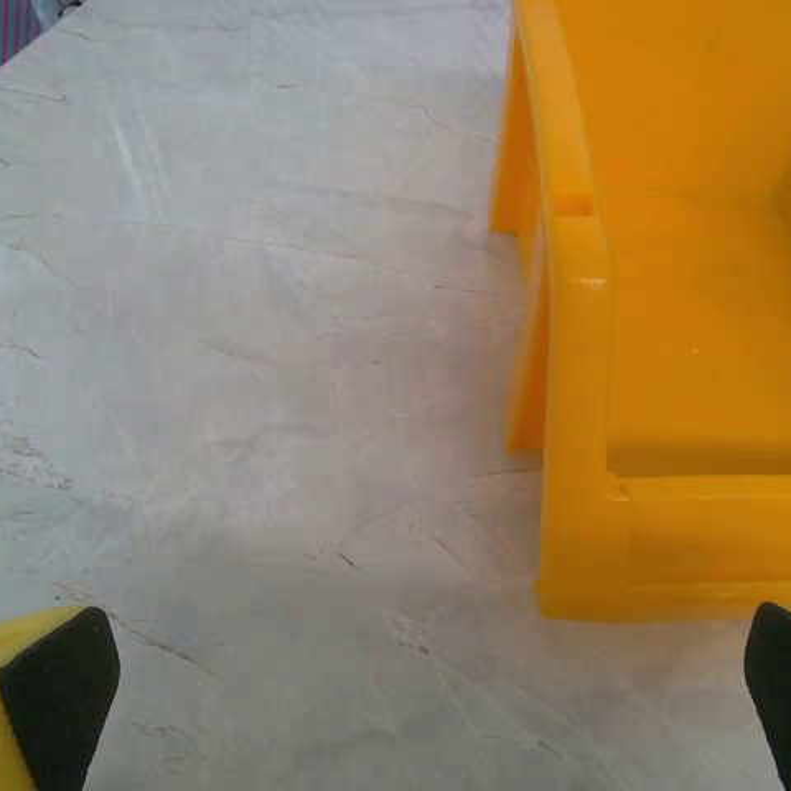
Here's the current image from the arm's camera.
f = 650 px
<question>Check the wrist cam and decide if the hand goes up or down to aim at the orange-yellow bin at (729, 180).
1. up
2. down</question>
<answer>1</answer>
<question>Along the gripper's pointing direction, how far is the fingertip plane from the orange-yellow bin?
1. 0.18 meters
2. 0.38 meters</question>
<answer>1</answer>
<question>What lateral offset separates the orange-yellow bin from the gripper's fingertips?
1. left 0.11 meters
2. right 0.11 meters</question>
<answer>2</answer>
